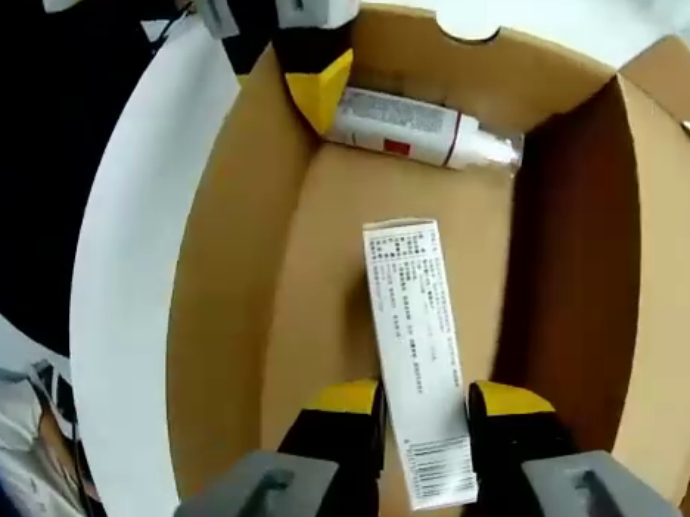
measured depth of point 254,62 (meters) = 0.116
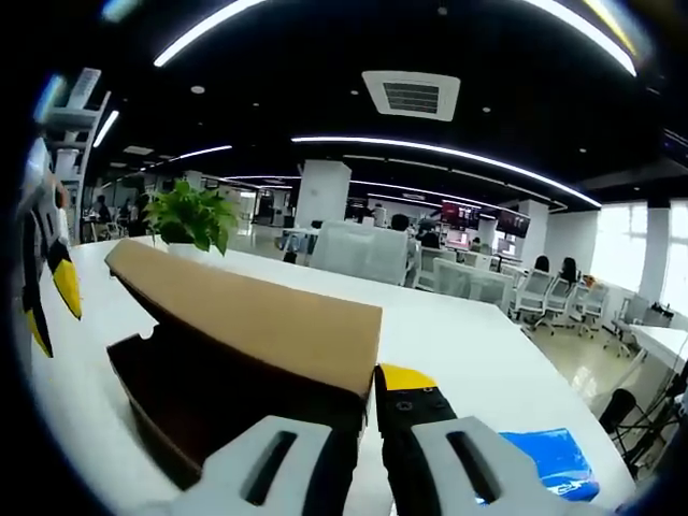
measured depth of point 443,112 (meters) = 2.221
